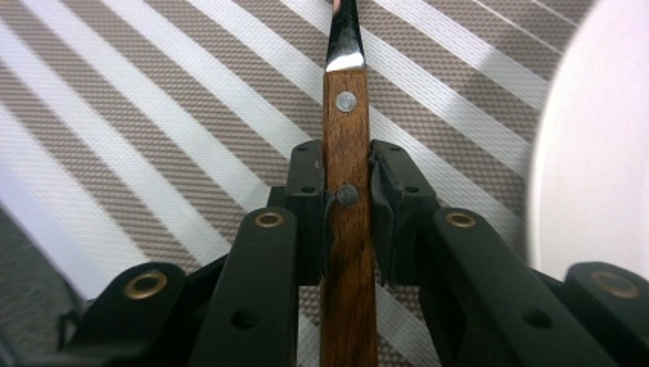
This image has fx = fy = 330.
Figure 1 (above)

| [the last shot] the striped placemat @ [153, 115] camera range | 13 centimeters. |
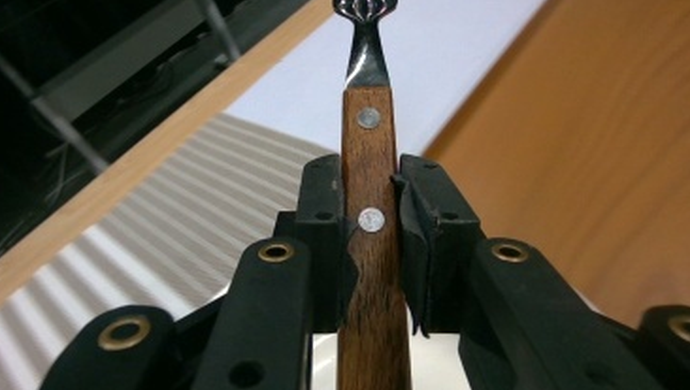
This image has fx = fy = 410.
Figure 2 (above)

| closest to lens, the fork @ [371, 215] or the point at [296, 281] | The point at [296, 281]. |
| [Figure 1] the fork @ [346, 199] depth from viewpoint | 9 centimeters. |
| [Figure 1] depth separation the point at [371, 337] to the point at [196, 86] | 4 centimeters. |
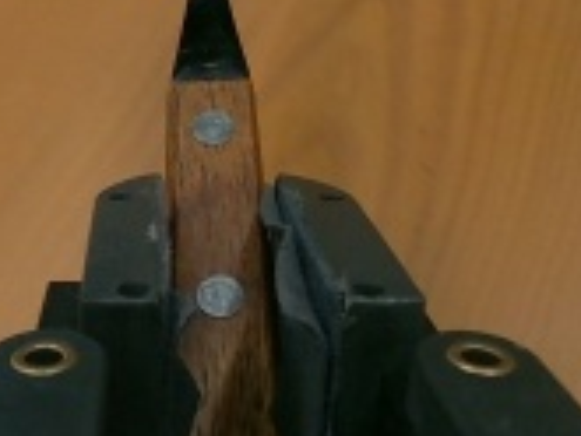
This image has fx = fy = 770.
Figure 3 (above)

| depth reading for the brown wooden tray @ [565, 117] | 19 centimeters. |
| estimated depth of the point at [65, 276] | 18 centimeters. |
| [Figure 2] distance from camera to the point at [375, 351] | 9 centimeters. |
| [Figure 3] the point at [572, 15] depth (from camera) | 21 centimeters. |
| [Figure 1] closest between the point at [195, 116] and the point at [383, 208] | The point at [383, 208]. |
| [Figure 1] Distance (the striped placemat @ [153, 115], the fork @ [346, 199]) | 8 centimeters. |
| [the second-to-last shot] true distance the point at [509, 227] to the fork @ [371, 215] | 15 centimeters. |
